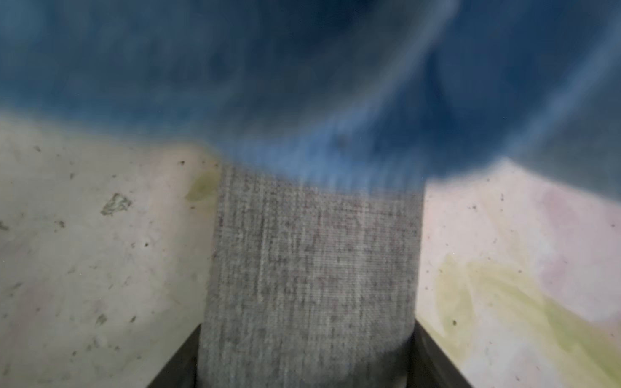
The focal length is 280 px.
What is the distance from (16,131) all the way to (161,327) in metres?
0.08

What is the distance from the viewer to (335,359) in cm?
7.2

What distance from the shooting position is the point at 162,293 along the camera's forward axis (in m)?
0.10

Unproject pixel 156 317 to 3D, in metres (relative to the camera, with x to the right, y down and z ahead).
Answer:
(-0.052, 0.039, 0.097)

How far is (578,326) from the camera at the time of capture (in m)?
0.13

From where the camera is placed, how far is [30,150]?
93mm

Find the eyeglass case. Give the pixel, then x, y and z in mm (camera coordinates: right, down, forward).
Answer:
(314, 281), at (1, 20, 72)

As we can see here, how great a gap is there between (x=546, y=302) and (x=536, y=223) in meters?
0.03

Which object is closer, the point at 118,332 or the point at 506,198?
the point at 118,332

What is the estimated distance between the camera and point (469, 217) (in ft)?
0.41

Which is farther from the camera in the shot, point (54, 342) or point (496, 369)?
point (496, 369)

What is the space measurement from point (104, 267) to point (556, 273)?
0.18 metres

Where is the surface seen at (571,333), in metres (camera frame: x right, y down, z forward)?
(0.115, 0.057, 0.130)

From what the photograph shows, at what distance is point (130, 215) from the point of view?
0.10 metres

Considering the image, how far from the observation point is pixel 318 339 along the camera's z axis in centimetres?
7.1

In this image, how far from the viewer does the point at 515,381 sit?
0.12 m
